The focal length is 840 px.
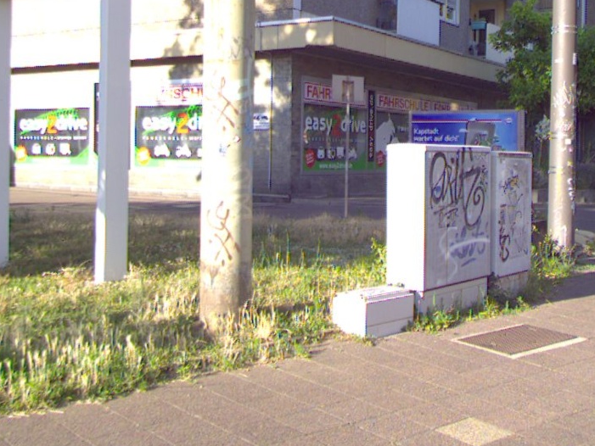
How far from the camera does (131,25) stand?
759 centimetres

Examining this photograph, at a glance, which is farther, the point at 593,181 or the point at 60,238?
the point at 593,181

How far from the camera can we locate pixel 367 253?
8.51 m

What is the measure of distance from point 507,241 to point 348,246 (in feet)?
7.90

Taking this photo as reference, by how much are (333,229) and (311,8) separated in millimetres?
11052

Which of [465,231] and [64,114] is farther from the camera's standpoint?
[64,114]

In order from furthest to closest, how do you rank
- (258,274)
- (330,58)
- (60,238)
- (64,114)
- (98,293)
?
(64,114), (330,58), (60,238), (258,274), (98,293)

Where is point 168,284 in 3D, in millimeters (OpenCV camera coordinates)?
(-1087, 494, 7314)

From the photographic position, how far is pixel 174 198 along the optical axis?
2110 centimetres

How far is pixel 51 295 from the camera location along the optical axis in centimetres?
662

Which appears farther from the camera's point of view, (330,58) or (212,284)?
(330,58)

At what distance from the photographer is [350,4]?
2228 centimetres

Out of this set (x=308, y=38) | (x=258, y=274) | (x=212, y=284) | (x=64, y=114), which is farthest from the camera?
(x=64, y=114)

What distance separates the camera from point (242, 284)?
694 cm

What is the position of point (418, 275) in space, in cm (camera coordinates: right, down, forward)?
(97, 40, 666)

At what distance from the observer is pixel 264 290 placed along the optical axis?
23.6ft

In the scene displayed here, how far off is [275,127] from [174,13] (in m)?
4.48

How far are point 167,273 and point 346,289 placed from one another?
167cm

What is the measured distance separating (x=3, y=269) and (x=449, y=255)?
4.10 metres

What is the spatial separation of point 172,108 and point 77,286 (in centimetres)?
1628

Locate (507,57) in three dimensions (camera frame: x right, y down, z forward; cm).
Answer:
(763, -578, 2986)

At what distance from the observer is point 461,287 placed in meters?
7.08

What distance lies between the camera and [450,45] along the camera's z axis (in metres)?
24.1
